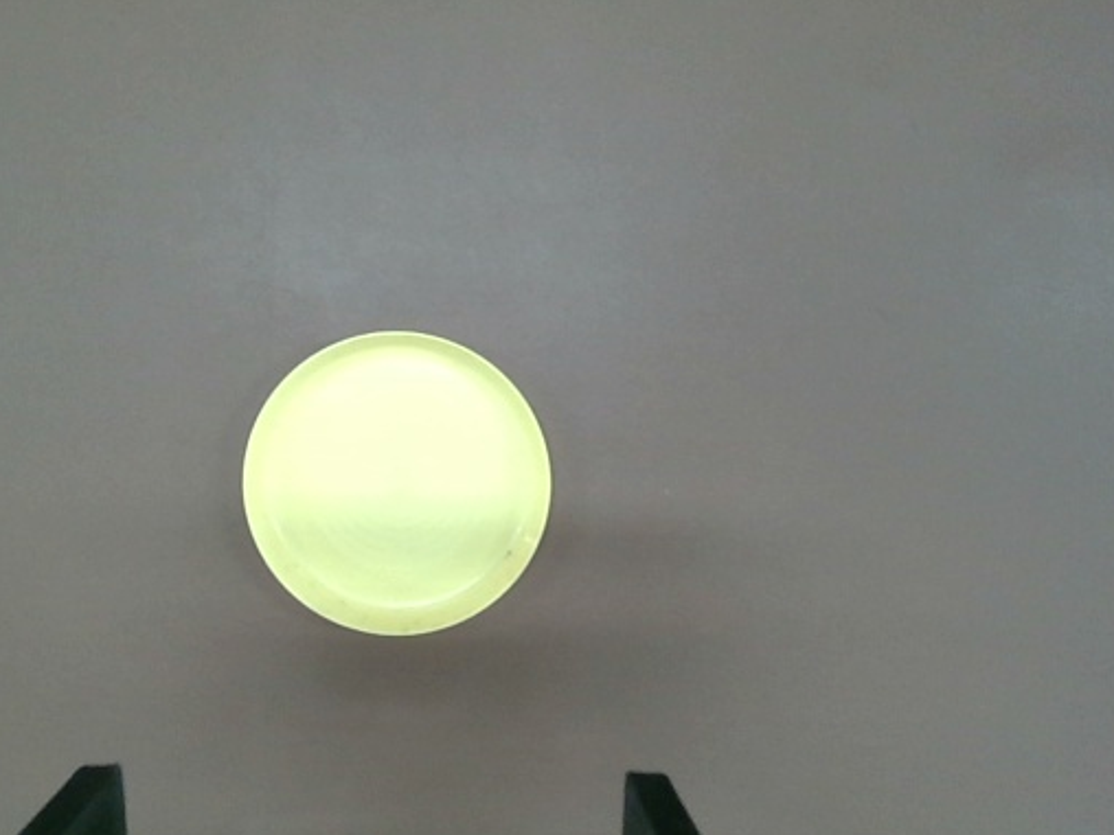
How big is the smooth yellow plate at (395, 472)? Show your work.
True size ~ 18.6 cm
Opposite edges: (244, 483), (549, 483)
Size in pixels = 549 - 244 = 305 px
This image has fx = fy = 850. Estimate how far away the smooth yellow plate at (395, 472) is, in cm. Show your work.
Distance from the camera = focal length * true size / size in pixels = 850 * 18.6 / 305 = 51.8 cm
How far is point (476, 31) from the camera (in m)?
0.495
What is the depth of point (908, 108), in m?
0.502
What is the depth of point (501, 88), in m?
0.499
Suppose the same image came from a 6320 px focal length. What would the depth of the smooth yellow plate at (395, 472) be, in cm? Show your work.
Distance from the camera = focal length * true size / size in pixels = 6320 * 18.6 / 305 = 385.4 cm
